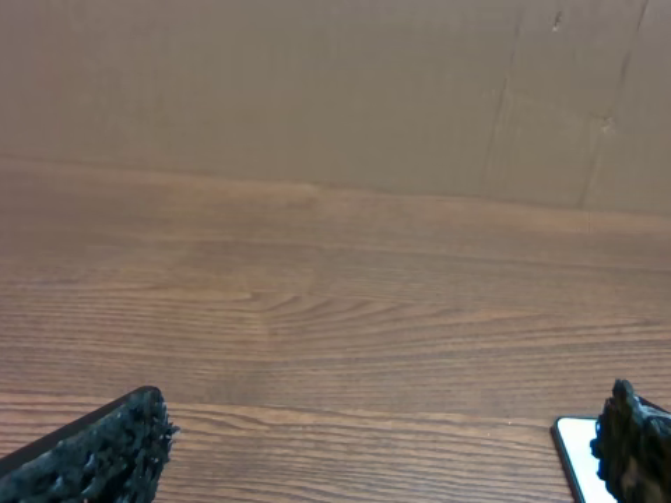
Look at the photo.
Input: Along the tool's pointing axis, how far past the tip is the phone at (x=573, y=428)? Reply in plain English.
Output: To be level with the phone at (x=573, y=428), the gripper must still advance 0.147 m.
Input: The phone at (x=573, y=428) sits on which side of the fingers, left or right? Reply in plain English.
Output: With the gripper as reference, the phone at (x=573, y=428) sits to the right.
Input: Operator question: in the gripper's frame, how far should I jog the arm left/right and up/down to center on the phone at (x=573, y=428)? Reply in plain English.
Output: To line the gripper up with the phone at (x=573, y=428) in its own frame, it should move 0.121 m to the right and 0.164 m down.
